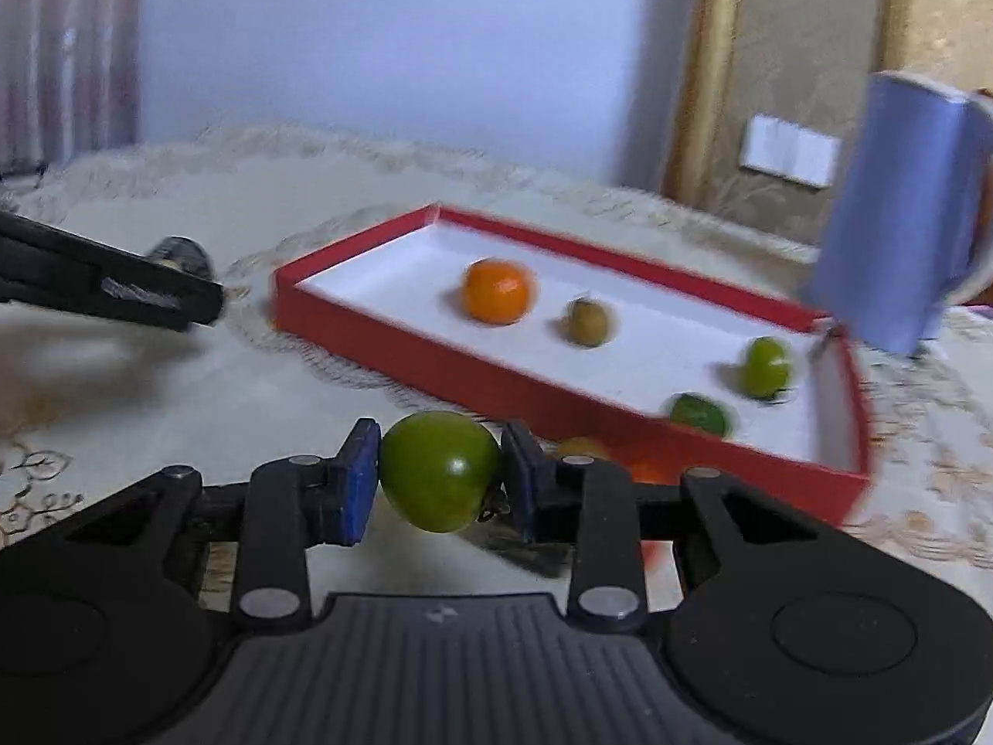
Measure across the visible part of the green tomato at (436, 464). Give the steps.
Actual size: about 2.8 cm
Endpoints: (412, 523), (457, 414)
Size in the image = sqrt((457 - 412)^2 + (523 - 414)^2) = 118 px
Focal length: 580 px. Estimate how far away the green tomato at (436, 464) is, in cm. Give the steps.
Distance = focal length * actual size / size in the image = 580 * 2.8 / 118 = 13.8 cm
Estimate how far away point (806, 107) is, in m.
0.81
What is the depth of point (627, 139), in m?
1.01
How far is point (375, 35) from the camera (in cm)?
105.6
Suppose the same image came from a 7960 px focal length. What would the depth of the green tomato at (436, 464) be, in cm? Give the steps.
Distance = focal length * actual size / size in the image = 7960 * 2.8 / 118 = 188.9 cm
